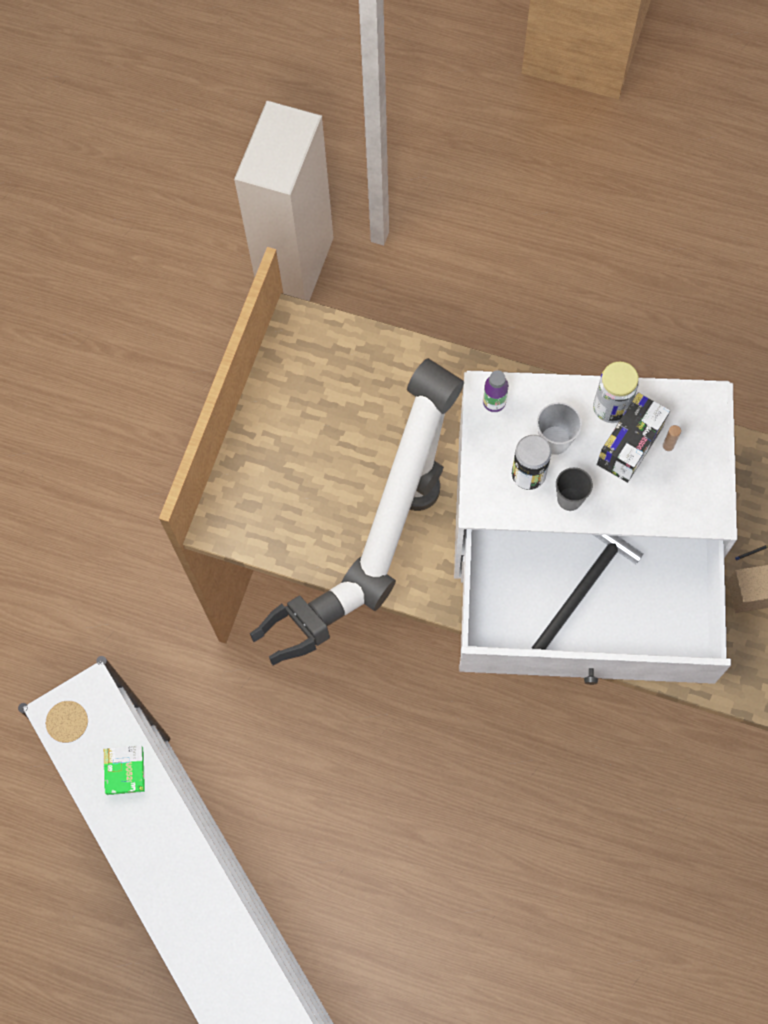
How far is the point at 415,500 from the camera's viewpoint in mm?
3102

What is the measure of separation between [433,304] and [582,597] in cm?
154.6

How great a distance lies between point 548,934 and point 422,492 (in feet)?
4.178

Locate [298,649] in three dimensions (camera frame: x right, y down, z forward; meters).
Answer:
(-0.157, 0.253, 2.734)

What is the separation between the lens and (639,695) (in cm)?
381.4

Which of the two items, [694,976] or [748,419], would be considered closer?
[694,976]

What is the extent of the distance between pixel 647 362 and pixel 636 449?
4.783 ft

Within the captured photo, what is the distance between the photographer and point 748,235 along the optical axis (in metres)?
4.248

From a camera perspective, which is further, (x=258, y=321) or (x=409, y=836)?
(x=409, y=836)

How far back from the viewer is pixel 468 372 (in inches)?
113.03

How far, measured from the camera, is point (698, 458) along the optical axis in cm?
280.5

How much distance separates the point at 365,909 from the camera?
3650 millimetres

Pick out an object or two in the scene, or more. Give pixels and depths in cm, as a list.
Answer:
- cup (559, 425): 282.0 cm
- hammer (586, 585): 286.4 cm

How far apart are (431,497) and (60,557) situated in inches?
51.12

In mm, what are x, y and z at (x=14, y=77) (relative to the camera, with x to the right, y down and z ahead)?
(-1110, -1306, 4465)

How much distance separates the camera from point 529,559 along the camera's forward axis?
9.547 ft

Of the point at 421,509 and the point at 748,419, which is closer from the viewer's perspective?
the point at 421,509

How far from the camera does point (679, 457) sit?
2.806 m
